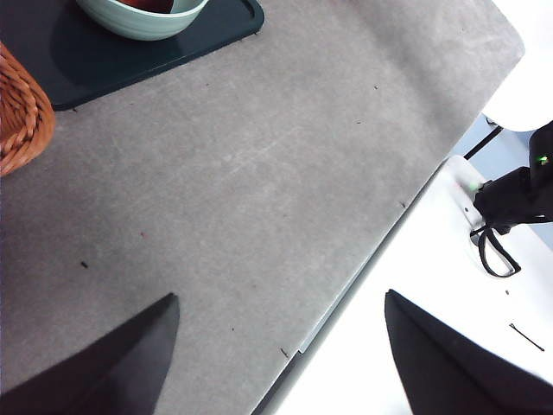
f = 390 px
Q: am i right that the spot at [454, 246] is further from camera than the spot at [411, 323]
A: Yes.
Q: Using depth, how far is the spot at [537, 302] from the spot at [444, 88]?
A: Close to 31.3 centimetres.
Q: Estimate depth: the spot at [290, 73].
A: 43.4 centimetres or so.
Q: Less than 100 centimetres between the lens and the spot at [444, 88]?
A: Yes.
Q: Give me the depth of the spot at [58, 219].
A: It's 26.7 centimetres away.
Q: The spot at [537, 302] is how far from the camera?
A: The depth is 47.8 centimetres.
